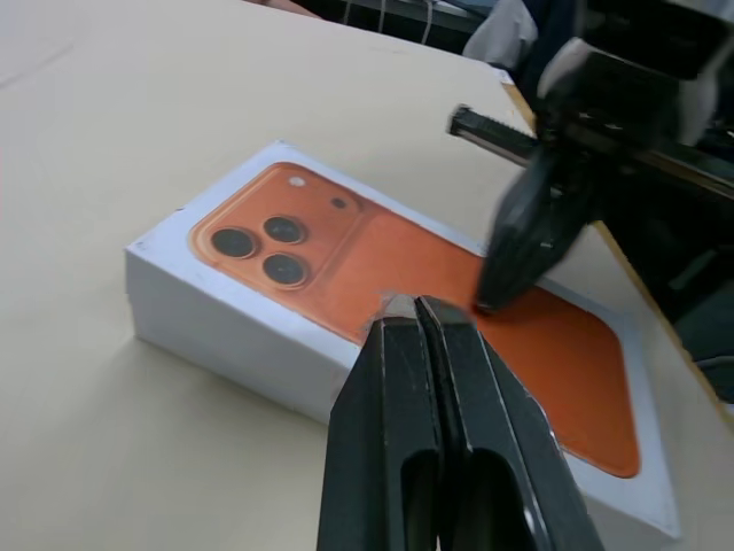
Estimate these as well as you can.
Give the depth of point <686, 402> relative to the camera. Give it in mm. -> 201 mm
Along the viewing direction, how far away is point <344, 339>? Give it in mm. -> 127 mm
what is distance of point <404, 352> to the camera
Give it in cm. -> 6.9 cm
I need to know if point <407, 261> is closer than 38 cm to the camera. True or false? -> True
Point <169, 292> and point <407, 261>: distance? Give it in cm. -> 7.7 cm
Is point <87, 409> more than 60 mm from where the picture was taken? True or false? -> True
